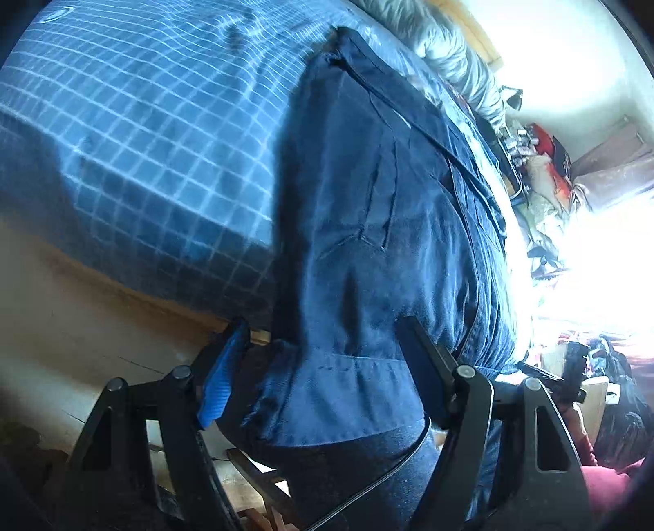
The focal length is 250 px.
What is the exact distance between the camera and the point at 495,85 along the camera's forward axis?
0.965 meters

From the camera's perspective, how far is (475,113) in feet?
3.852

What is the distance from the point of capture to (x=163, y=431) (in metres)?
0.043

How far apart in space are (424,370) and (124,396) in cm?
10.4

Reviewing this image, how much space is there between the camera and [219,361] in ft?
0.266

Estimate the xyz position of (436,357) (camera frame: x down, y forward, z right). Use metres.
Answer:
(0.035, 0.079, 0.041)

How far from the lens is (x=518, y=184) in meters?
1.328

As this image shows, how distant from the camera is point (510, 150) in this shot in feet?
4.630

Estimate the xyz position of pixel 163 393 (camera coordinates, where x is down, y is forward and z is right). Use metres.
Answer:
(0.040, 0.058, -0.048)

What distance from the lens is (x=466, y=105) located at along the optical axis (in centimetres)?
113.0

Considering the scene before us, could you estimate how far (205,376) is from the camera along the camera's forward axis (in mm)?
70

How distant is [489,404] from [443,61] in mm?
1506
